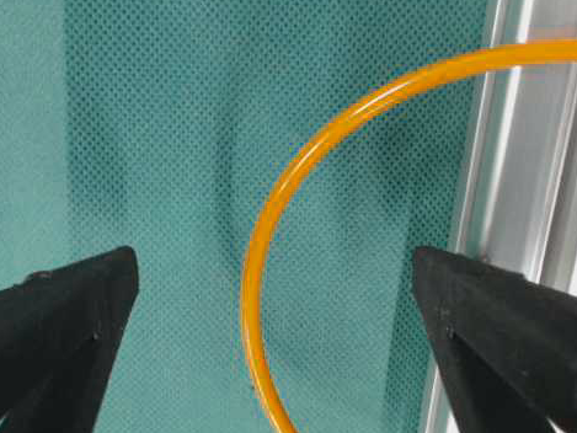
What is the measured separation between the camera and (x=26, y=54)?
0.183 m

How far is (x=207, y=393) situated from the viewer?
21.4 cm

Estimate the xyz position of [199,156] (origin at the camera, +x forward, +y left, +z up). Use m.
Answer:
(0.190, 0.021, 0.014)

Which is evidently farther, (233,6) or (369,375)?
(369,375)

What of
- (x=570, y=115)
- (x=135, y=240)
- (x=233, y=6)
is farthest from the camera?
(x=135, y=240)

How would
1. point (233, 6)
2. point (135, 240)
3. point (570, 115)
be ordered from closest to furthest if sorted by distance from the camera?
point (570, 115) < point (233, 6) < point (135, 240)

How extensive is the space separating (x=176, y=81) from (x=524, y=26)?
3.07 inches

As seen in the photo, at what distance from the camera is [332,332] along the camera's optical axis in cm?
20.6

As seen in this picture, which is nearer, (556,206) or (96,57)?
(556,206)

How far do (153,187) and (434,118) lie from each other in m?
0.069

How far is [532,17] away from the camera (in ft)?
0.491

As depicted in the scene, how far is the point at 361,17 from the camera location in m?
0.178

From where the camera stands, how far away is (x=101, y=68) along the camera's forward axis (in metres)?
0.184

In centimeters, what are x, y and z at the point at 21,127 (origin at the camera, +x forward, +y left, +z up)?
(18.9, 6.3, 2.1)

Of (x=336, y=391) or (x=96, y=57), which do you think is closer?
(x=96, y=57)

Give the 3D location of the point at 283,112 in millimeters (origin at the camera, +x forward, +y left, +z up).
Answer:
(186, 1, 24)

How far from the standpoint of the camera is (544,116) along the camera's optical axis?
0.508ft

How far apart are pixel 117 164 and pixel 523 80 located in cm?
9.5

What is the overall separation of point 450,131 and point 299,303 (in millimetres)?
57

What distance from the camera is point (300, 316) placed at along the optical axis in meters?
0.205

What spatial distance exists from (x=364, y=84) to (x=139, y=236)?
2.62 inches

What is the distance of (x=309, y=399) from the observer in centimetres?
21.3

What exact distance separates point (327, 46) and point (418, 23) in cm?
2.1
